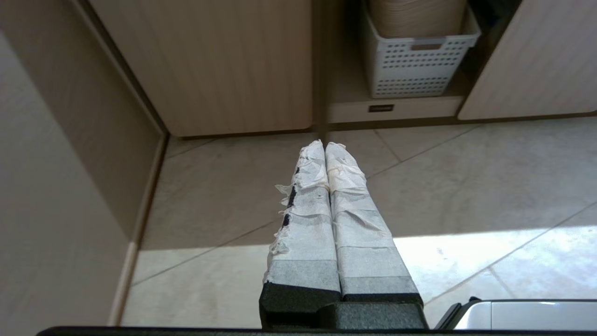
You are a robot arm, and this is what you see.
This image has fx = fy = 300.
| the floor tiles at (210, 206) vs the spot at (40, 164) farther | The floor tiles at (210, 206) |
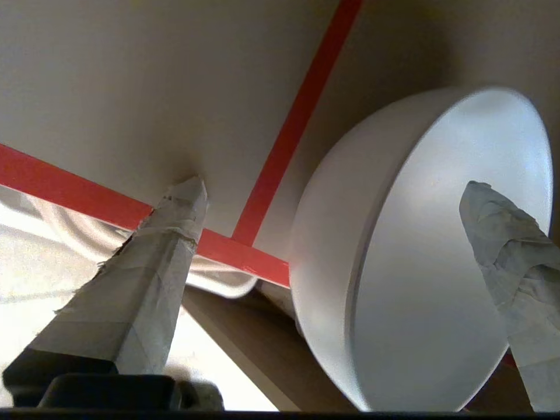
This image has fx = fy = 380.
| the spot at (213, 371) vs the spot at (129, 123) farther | The spot at (213, 371) |
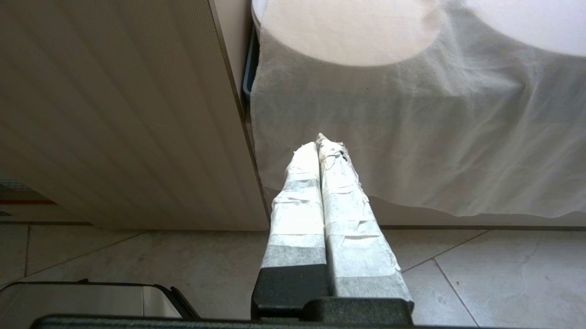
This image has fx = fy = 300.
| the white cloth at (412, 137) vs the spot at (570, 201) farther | The spot at (570, 201) |
